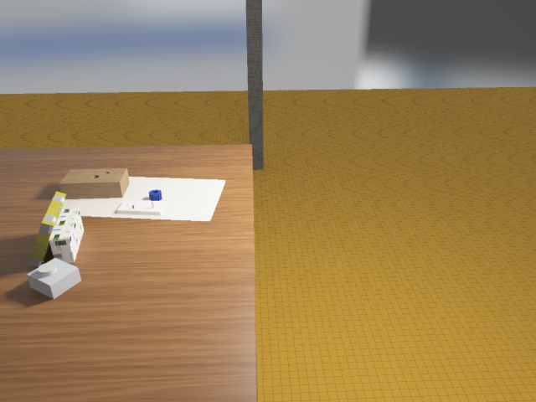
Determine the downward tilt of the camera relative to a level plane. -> 28 deg
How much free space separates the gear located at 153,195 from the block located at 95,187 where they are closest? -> 0.069 metres
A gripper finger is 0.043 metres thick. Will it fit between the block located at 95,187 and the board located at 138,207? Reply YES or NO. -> NO
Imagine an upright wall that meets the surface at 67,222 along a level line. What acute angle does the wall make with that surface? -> 90 deg
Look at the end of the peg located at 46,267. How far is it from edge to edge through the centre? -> 0.029 metres
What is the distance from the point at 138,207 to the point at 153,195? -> 0.051 metres
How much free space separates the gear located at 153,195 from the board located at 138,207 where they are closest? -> 0.010 metres
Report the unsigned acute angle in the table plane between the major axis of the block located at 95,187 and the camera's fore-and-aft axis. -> 87 deg
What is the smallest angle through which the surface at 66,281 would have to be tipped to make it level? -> 89 deg
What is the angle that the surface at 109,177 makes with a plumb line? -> 88 deg
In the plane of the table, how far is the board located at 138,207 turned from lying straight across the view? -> 5 deg
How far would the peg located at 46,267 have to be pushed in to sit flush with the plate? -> 0.010 metres
